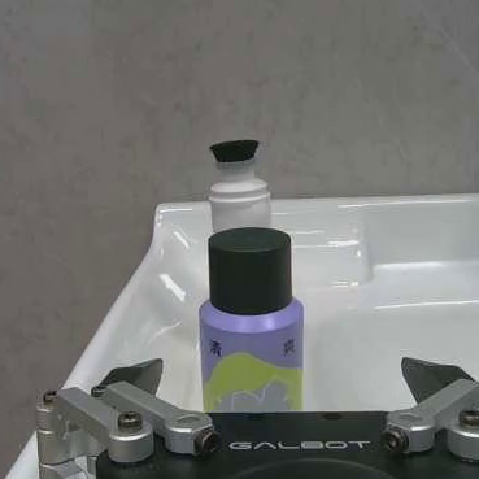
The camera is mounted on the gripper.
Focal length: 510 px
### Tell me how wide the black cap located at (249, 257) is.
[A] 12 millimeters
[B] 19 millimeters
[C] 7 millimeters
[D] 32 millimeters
[D] 32 millimeters

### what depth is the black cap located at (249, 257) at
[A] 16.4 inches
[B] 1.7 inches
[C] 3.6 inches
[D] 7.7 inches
[D] 7.7 inches

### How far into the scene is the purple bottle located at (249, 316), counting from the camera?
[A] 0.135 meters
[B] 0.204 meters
[B] 0.204 meters

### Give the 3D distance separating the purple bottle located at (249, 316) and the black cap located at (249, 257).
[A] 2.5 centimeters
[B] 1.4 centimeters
[A] 2.5 centimeters

